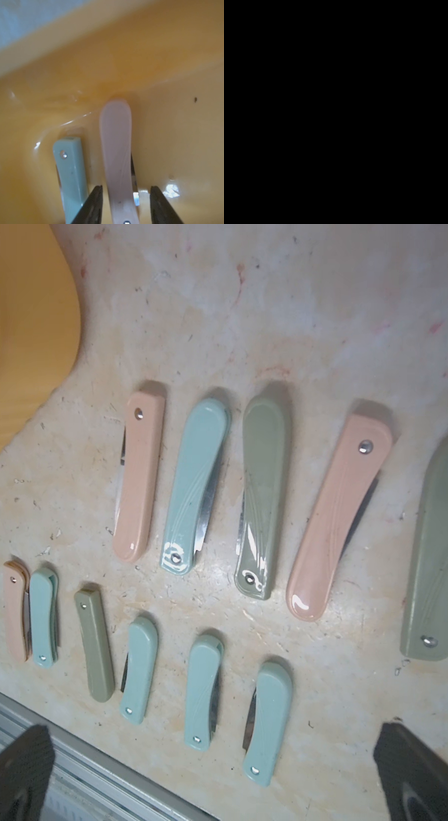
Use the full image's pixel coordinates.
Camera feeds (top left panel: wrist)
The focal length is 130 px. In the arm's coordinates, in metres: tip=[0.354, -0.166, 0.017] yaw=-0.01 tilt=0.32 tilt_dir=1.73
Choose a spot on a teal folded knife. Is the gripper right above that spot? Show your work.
Teal folded knife: pixel (71, 170)
Where the gripper would land: (121, 187)
Error right in the picture ≈ -0.037 m
Error up in the picture ≈ 0.014 m
Picture right, in the arm's axes = (cos(yaw), sin(yaw)) = (cos(-0.01), sin(-0.01)) = (1.000, -0.010)
Picture up, in the arm's axes = (-sin(yaw), cos(yaw)) = (0.010, 1.000)
Move = error right · picture right + error up · picture up = -0.037 · (1.000, -0.010) + 0.014 · (0.010, 1.000) = (-0.037, 0.014) m
Target = tip + move = (0.354, -0.166) + (-0.037, 0.014) = (0.317, -0.152) m
Distance to move = √((-0.037)² + 0.014²) = 0.040 m
Lined up (within 0.02 m)? 0.040 ≥ 0.02, so no
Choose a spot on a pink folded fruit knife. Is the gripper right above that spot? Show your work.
Pink folded fruit knife: pixel (116, 147)
Where the gripper would land: (121, 187)
Error right in the picture ≈ -0.003 m
Error up in the picture ≈ 0.031 m
Picture right, in the arm's axes = (cos(yaw), sin(yaw)) = (cos(-0.01), sin(-0.01)) = (1.000, -0.010)
Picture up, in the arm's axes = (-sin(yaw), cos(yaw)) = (0.010, 1.000)
Move = error right · picture right + error up · picture up = -0.003 · (1.000, -0.010) + 0.031 · (0.010, 1.000) = (-0.003, 0.031) m
Target = tip + move = (0.354, -0.166) + (-0.003, 0.031) = (0.351, -0.135) m
Distance to move = √((-0.003)² + 0.031²) = 0.031 m
Lined up (within 0.02 m)? 0.031 ≥ 0.02, so no
